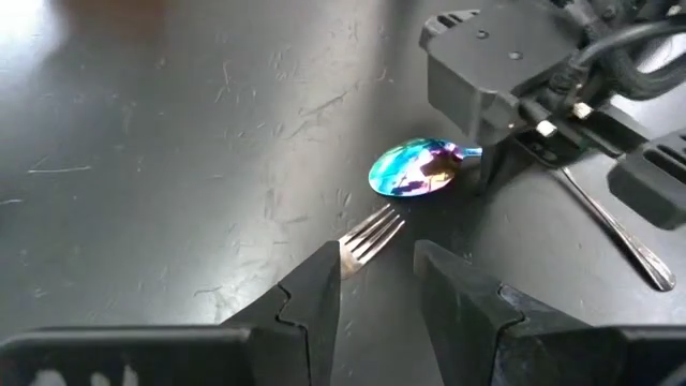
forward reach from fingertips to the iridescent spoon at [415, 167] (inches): 5.4
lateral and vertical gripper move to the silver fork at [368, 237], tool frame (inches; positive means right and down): 0.2, 2.1
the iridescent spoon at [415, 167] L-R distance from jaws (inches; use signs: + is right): 1.5
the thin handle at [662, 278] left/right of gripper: right
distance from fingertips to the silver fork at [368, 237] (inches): 5.1
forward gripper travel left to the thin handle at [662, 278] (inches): 4.6
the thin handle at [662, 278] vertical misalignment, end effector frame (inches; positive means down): 3.3
